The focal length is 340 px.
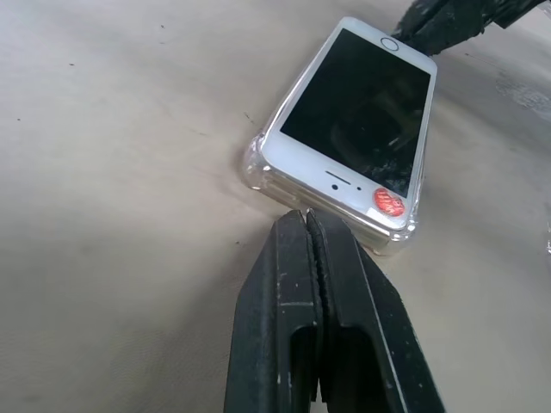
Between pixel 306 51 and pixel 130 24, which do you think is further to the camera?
pixel 306 51

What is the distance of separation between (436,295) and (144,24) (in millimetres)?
150

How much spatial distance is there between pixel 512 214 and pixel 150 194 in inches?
5.77

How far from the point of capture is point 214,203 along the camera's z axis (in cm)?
10.2

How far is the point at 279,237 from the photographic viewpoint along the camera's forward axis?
9.1 cm

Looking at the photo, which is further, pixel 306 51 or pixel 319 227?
pixel 306 51

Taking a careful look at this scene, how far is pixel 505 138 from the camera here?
185 millimetres

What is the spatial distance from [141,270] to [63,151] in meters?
0.043

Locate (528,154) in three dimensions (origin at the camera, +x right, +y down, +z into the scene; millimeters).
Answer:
(138, -29, 182)

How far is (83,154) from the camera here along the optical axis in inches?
3.80

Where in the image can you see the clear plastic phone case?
(257, 175)

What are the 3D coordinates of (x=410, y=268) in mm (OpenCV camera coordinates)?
(45, 20, 112)

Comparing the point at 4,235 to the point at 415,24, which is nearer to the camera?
the point at 4,235

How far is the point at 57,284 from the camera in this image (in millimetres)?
75

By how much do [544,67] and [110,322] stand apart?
0.357 metres

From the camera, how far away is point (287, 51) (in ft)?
0.522

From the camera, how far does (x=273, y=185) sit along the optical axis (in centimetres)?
10.8

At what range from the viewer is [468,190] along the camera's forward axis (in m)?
0.145
